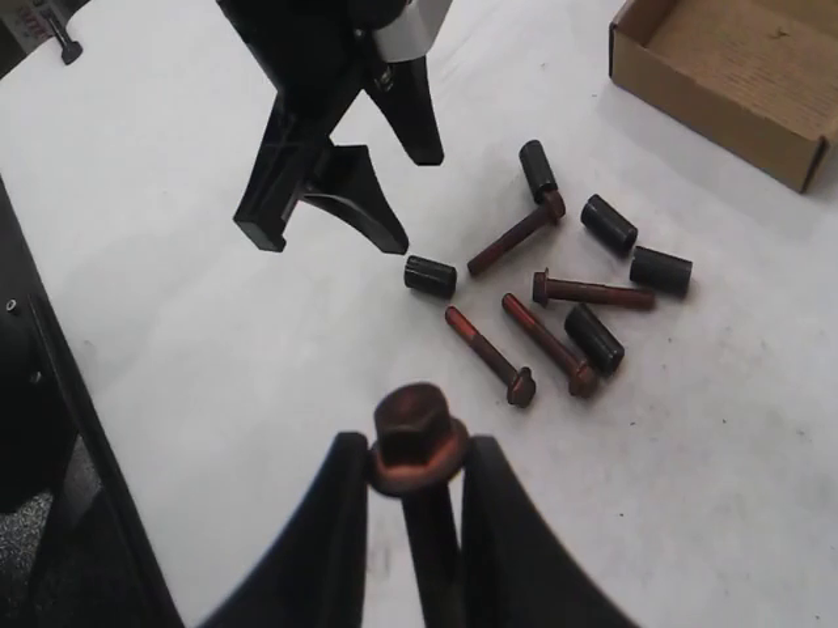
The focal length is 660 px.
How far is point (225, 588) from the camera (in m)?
0.361
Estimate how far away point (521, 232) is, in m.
0.411
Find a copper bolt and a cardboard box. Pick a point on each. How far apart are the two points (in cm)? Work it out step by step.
Copper bolt: pixel (547, 288), depth ≈ 38.6 cm
Cardboard box: pixel (743, 71), depth ≈ 44.5 cm
Difference across the image ≈ 20.3 cm
Depth difference = 44.5 - 38.6 = 5.9 cm
Straight-line distance = √(difference across the image² + depth difference²) = √(20.3² + 5.9²) = 21.1 cm
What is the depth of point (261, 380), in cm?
41.9
